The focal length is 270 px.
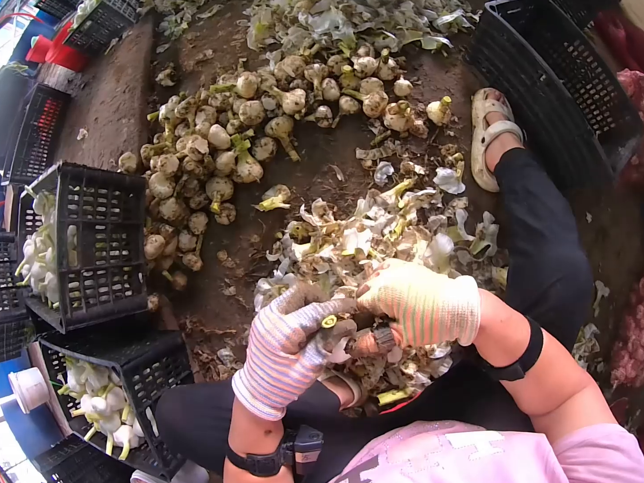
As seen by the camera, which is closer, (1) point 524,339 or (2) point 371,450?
(1) point 524,339

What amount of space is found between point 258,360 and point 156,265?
506 millimetres

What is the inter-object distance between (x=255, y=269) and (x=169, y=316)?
25.9cm

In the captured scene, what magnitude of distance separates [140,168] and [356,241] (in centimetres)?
62.5

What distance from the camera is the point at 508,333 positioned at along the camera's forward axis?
190mm

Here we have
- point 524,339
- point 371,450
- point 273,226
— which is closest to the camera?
point 524,339

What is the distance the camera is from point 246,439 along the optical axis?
213 millimetres

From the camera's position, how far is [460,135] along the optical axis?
1.793 feet

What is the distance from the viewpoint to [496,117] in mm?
461

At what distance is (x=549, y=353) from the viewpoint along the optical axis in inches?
7.04

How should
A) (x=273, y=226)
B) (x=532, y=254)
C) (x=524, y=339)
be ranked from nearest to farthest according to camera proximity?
(x=524, y=339) < (x=532, y=254) < (x=273, y=226)

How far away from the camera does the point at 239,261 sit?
2.072 ft

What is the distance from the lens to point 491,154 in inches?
18.74

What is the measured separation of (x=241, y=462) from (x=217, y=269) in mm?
492

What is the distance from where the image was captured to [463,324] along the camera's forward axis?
0.649 feet

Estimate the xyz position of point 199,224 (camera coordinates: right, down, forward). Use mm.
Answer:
(-292, -43, 604)

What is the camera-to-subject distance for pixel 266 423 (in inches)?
8.49

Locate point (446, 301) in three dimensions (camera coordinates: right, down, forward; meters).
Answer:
(0.103, 0.049, 0.204)

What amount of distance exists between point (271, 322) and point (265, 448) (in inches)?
5.71

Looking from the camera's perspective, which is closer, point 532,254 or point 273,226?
point 532,254

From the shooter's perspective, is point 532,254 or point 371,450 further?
point 532,254

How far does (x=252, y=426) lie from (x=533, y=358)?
27.9cm

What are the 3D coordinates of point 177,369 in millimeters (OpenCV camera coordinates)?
(-336, 288, 513)
